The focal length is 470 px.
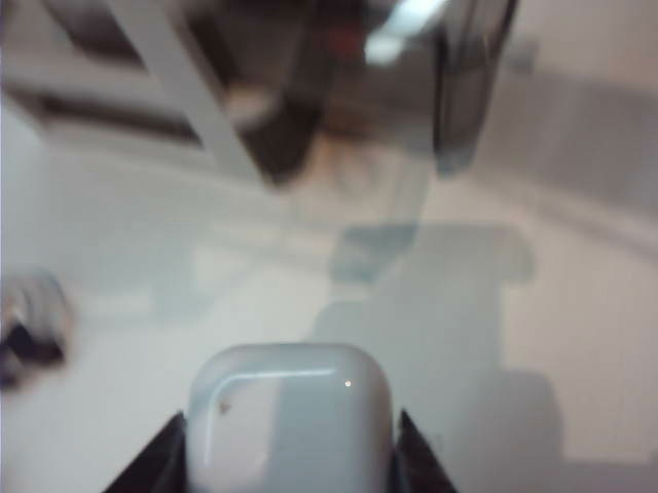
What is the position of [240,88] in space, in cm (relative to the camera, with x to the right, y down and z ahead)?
(-3.6, -5.9, 17.3)

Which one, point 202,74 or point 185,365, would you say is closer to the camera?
point 202,74

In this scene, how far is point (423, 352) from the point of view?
0.611ft

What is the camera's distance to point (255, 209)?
0.219 meters

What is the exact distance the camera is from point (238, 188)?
224 mm

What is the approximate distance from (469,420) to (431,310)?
43 mm

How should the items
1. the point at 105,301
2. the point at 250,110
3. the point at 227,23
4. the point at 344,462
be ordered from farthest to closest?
the point at 105,301
the point at 250,110
the point at 227,23
the point at 344,462

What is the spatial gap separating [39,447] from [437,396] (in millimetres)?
168

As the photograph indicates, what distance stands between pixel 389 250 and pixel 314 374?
0.396ft

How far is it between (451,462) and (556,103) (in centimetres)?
16.1

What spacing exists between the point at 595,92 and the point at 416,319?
0.132 meters

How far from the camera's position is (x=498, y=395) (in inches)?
6.97

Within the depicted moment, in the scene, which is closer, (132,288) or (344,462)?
(344,462)

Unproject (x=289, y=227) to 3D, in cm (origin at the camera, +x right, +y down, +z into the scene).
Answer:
(-2.2, -0.9, 21.3)

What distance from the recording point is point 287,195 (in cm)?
21.9

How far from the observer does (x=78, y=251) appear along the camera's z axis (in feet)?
0.743

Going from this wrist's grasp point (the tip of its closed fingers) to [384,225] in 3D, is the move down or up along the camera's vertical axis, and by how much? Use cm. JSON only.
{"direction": "up", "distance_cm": 4.8}

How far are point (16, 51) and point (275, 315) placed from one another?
0.146 meters

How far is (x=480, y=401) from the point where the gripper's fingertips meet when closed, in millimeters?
106

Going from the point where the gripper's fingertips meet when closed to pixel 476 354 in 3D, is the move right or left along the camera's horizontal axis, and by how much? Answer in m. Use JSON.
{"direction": "right", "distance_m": 0.063}

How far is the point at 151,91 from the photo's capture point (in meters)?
0.181

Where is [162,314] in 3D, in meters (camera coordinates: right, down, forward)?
(-0.078, 0.030, 0.209)

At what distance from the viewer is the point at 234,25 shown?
15.5 centimetres

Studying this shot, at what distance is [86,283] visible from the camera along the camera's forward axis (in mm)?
220

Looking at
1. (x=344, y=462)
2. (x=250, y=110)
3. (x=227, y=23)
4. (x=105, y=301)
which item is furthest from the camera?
(x=105, y=301)

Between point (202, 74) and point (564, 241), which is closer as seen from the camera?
point (202, 74)

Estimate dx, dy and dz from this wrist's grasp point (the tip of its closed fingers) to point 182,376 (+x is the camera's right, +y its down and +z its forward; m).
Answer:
(-0.057, 0.017, 0.104)
